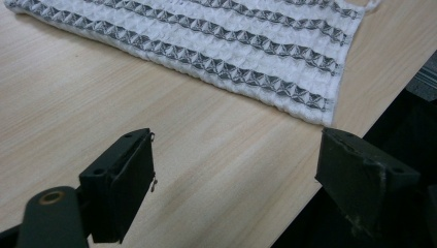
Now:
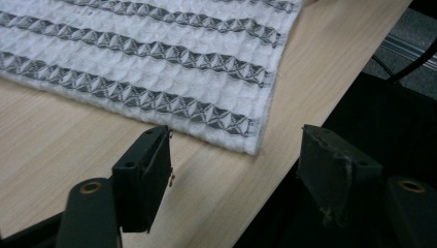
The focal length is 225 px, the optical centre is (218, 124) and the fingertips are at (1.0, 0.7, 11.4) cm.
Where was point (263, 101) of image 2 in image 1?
[334, 86]
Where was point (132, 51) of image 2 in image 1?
[220, 36]
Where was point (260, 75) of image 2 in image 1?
[331, 66]
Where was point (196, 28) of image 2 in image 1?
[274, 23]
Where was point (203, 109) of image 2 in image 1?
[285, 86]
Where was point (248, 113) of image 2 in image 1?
[323, 94]
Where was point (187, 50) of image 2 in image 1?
[268, 39]
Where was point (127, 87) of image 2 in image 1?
[220, 63]
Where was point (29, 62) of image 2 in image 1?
[137, 36]
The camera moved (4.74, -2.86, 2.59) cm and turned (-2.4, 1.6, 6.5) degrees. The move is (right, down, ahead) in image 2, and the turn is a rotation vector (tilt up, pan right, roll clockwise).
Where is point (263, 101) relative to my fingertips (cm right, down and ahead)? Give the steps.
In image 1: (334, 86)
Lens distortion: small
Without the rotation = (334, 86) rotated by (2.4, -1.6, -6.5) degrees = (322, 64)
Disparity in x = 322 − 263 = 59 px
Pixels from centre = 322 − 218 = 104 px
Depth = (focal length × move right − pixels from centre × move ahead) / disparity = (225 × 4.74 − 104 × 2.59) / 59 = (1066.5 − 269.36) / 59 = 797.14 / 59 = 13.5 cm
Right of the camera = (x − centre x) × depth / focal length = (263 − 218) × 13.5 / 225 = 2.7 cm
Down from the camera = (y − centre y) × depth / focal length = (101 − 124) × 13.5 / 225 = -1.4 cm
From the fingertips = (right, down, depth) − fingertips = (2.7, -1.4, 13.5) − (1.0, 0.7, 11.4) = (1.7, -2.1, 2.1) cm
Between the fingers? no
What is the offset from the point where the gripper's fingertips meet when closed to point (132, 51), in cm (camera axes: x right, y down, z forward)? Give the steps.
In image 1: (220, 36)
Lens distortion: small
Without the rotation = (220, 36) rotated by (2.4, -1.6, -6.5) degrees = (203, 26)
Disparity in x = 203 − 132 = 71 px
Pixels from centre = 203 − 218 = -15 px
Depth = (focal length × move right − pixels from centre × move ahead) / disparity = (225 × 4.74 − (-15) × 2.59) / 71 = (1066.5 − (-38.85)) / 71 = 1105.35 / 71 = 15.6 cm
Right of the camera = (x − centre x) × depth / focal length = (132 − 218) × 15.6 / 225 = -6.0 cm
Down from the camera = (y − centre y) × depth / focal length = (51 − 124) × 15.6 / 225 = -5.1 cm
From the fingertips = (right, down, depth) − fingertips = (-6.0, -5.1, 15.6) − (1.0, 0.7, 11.4) = (-7.0, -5.8, 4.2) cm
Between the fingers? no
